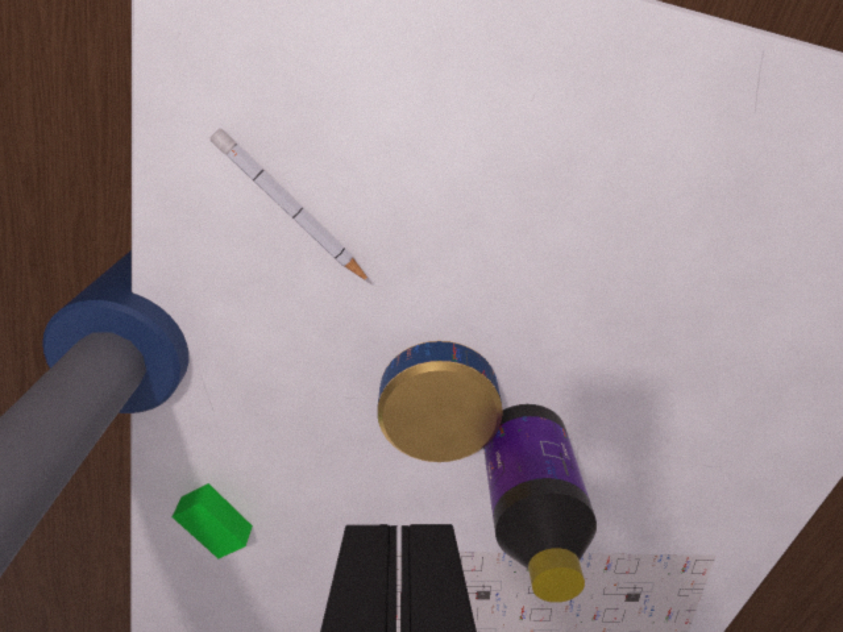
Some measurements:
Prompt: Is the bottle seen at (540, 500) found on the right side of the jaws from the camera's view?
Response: yes

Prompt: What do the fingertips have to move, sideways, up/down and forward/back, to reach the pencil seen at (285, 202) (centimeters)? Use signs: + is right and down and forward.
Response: (-7.0, -0.4, +27.9)

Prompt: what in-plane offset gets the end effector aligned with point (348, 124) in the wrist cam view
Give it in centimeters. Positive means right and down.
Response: (-3.0, -4.8)

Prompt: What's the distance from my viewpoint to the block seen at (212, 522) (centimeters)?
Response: 45.8

